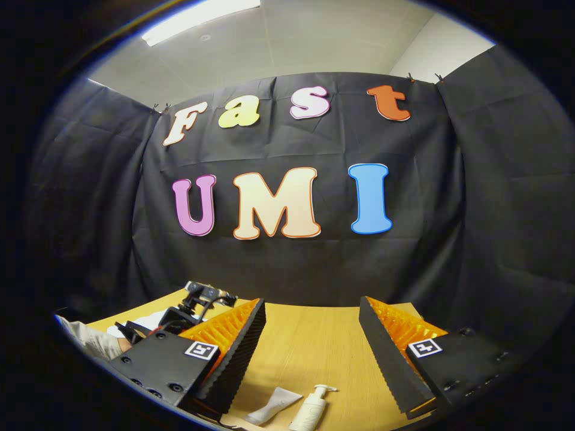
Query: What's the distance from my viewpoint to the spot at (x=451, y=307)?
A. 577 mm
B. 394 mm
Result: A. 577 mm
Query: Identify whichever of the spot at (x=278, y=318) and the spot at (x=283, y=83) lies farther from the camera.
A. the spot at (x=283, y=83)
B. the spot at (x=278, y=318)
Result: A. the spot at (x=283, y=83)
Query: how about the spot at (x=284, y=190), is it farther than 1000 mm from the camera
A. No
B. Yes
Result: A. No
